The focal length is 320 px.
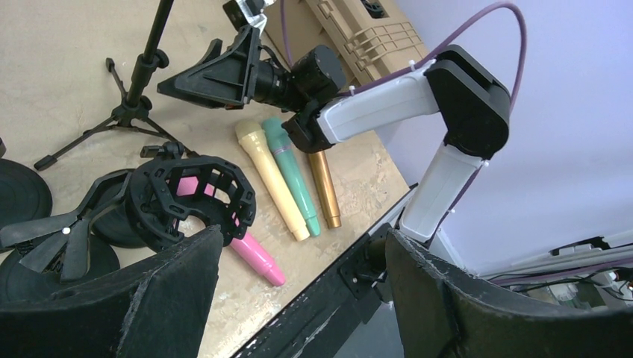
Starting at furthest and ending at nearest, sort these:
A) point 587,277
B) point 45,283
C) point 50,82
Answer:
point 587,277 → point 50,82 → point 45,283

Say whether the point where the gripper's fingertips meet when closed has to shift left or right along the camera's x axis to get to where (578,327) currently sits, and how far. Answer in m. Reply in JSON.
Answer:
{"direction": "right", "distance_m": 0.043}

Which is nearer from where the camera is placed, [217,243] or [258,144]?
[217,243]

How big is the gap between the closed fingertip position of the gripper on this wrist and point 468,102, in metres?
0.289

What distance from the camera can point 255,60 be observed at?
41.1cm

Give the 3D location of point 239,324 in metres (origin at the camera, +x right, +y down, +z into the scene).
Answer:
(-0.119, 0.205, 0.460)

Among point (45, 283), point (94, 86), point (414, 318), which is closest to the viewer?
point (414, 318)

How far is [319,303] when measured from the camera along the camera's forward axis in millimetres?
551

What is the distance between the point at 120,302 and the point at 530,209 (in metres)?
0.853

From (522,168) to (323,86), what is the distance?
53.4 cm

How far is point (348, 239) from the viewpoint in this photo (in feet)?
2.142

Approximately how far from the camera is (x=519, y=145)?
70.4 cm

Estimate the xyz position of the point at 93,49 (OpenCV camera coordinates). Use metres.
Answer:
(-0.344, -0.200, 0.479)

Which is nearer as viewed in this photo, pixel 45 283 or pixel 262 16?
pixel 45 283

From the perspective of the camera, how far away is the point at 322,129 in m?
0.483

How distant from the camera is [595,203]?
66.5 cm

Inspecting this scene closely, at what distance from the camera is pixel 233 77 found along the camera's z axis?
39.9cm

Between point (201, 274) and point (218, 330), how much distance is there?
378 mm

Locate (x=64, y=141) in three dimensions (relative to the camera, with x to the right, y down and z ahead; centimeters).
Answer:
(-33.3, -5.2, 41.1)

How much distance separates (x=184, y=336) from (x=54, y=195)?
39.6cm

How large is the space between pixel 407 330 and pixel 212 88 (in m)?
0.358

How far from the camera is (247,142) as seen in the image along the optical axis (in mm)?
552

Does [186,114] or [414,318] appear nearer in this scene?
[414,318]

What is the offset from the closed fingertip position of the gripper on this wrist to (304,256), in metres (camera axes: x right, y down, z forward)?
(-0.022, 0.110, 0.426)

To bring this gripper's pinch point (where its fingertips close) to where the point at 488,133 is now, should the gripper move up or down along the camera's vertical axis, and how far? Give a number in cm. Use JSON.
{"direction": "up", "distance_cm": 7.9}

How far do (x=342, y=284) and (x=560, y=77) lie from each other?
583 millimetres

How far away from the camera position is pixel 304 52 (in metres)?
0.684
